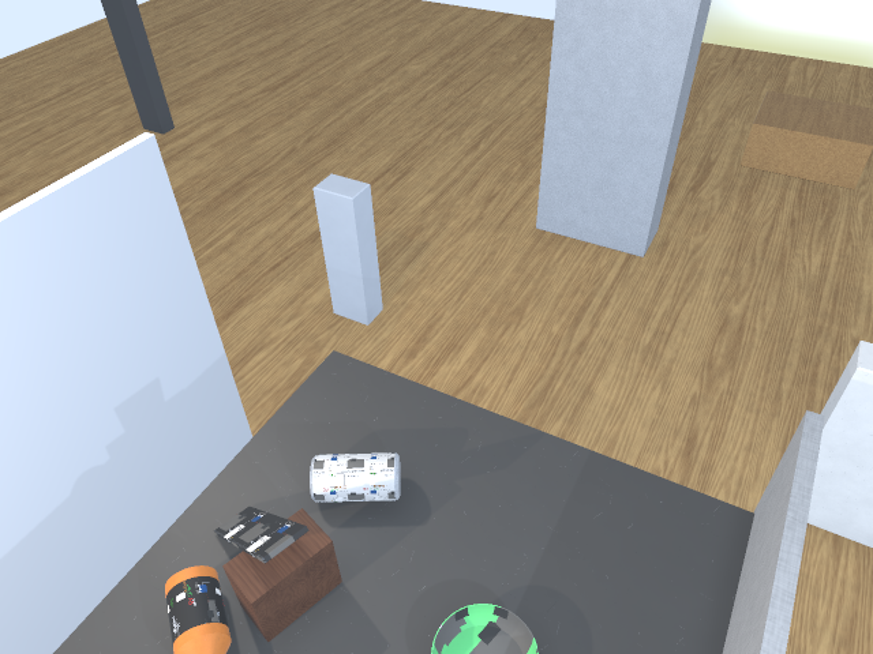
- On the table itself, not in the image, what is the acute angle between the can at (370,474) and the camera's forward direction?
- 90°.
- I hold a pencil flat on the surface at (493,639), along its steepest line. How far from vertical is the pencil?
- 90°.
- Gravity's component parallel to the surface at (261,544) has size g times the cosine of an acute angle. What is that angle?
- 48°.
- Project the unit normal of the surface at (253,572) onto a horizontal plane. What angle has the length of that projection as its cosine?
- 90°.
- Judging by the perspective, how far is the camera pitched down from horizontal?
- 42°.
